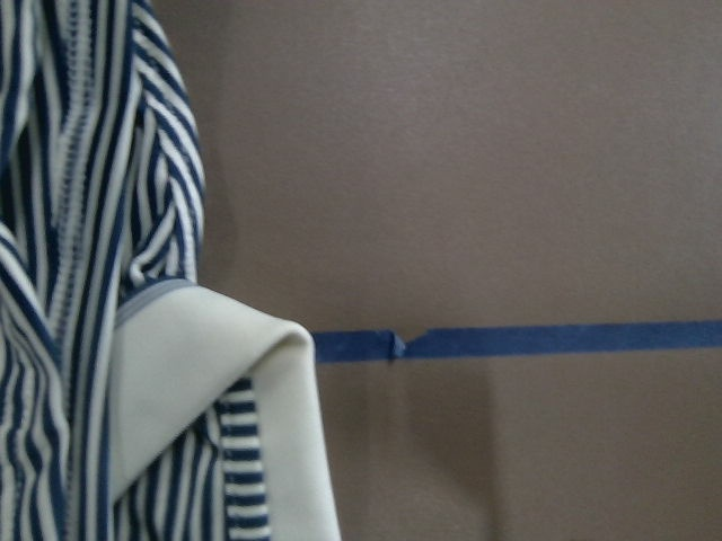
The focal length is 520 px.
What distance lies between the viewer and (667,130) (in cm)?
19.3

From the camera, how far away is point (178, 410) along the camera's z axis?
5.65 inches

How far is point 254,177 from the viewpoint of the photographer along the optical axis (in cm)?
16.6

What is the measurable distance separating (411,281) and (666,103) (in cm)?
11.9

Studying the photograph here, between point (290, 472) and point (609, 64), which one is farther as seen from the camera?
point (609, 64)

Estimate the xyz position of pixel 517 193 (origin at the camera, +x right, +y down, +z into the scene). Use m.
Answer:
(0.054, -0.026, 0.181)

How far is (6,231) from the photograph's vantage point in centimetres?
14.6

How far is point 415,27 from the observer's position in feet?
0.587

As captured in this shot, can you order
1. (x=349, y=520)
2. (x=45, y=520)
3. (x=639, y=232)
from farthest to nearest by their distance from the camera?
(x=639, y=232)
(x=349, y=520)
(x=45, y=520)

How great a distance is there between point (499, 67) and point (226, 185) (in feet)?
0.338

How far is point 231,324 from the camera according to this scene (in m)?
0.144

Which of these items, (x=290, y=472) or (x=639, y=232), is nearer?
(x=290, y=472)

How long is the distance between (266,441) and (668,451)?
5.53 inches

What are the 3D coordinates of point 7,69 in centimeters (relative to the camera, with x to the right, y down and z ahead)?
(-10.1, -5.7, 14.8)

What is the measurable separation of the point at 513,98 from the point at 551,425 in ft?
0.373

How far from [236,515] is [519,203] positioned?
133 millimetres

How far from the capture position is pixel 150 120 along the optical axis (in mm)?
153

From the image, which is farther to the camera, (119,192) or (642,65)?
(642,65)

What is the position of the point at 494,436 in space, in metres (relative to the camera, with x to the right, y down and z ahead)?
(0.044, 0.056, 0.173)

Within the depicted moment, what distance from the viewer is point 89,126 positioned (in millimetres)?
151

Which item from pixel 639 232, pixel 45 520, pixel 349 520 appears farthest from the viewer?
pixel 639 232

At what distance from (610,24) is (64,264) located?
202 mm

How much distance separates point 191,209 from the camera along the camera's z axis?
154 mm
